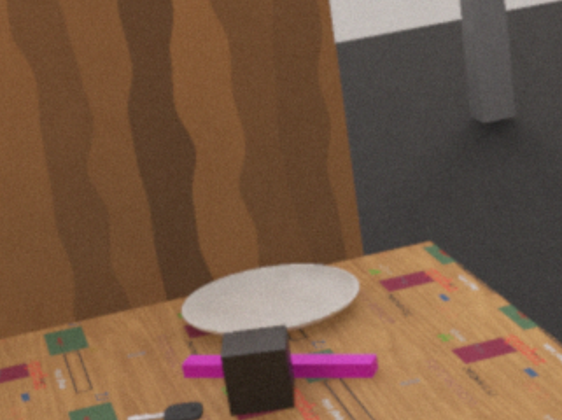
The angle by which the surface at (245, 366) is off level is 90°.
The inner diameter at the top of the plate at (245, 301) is 14.2 cm.
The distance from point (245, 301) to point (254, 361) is 21.6 cm.
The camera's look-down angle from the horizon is 17°.
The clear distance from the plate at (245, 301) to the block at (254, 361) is 7.4 cm.
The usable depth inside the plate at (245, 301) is 0.9 cm.
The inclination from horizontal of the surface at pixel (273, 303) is 0°.
